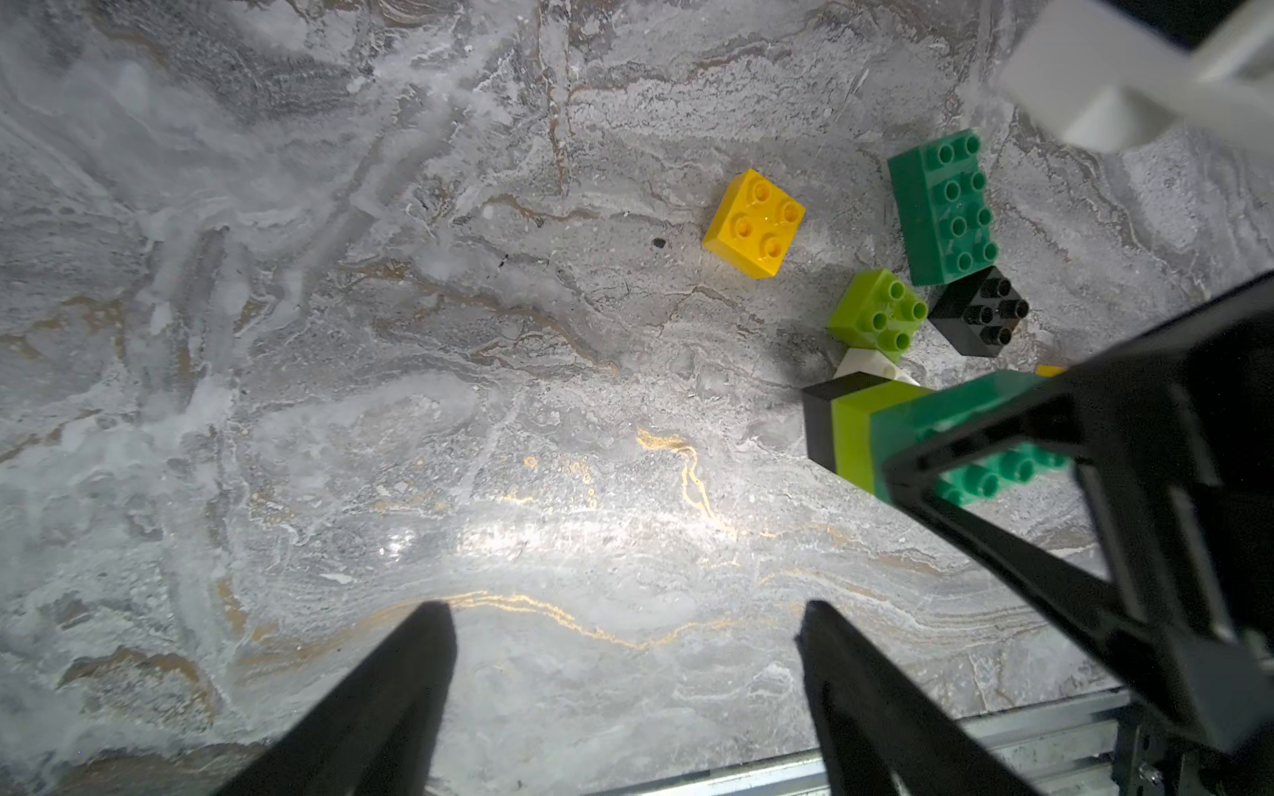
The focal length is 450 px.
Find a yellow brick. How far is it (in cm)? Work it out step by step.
Location: (754, 227)
Opposite edges: (719, 207), (791, 242)
Span in pixels = √((791 − 719)² + (242 − 207)²) = 80 px
True span ≈ 3.5 cm
Depth = focal length × true span ÷ span in pixels = 450 × 3.5 ÷ 80 = 19.7 cm
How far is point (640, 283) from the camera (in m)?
0.204
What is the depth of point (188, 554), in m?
0.173
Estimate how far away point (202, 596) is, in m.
0.176
